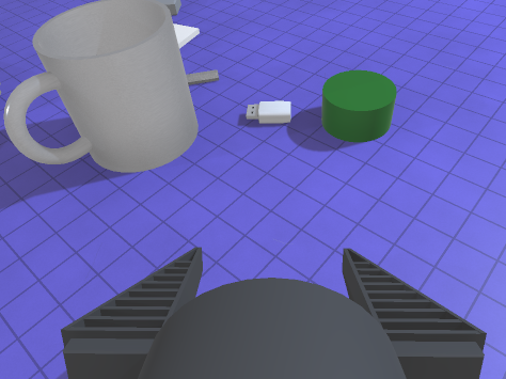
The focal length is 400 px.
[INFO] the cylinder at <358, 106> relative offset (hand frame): 2in to the right, 2in up and 4in forward.
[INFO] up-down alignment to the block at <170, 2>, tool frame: 5in up.
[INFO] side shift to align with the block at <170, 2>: 4in to the left.
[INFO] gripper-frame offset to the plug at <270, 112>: 0in to the left, 2in up and 5in forward.
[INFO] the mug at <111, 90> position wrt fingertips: 4in to the left, 3in up and 3in forward.
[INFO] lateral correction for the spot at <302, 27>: Right.
